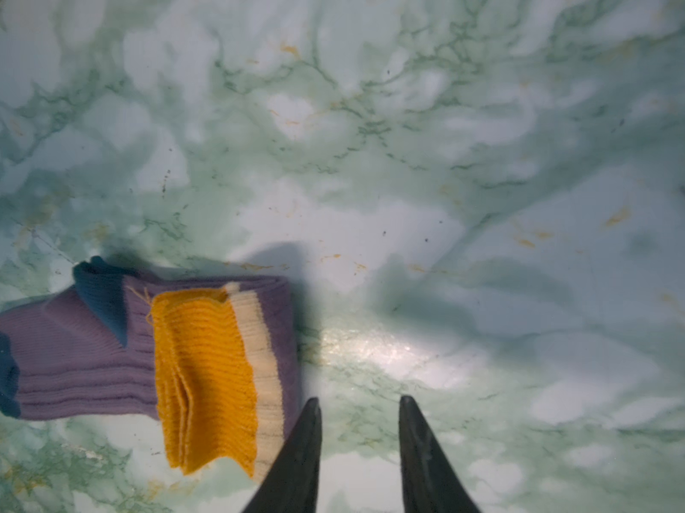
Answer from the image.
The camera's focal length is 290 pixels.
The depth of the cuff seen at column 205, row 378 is 146 mm.
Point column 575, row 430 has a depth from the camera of 112 mm.
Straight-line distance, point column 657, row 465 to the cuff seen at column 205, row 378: 192 mm.
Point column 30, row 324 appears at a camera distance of 208 mm.
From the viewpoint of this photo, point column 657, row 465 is 104 mm away.
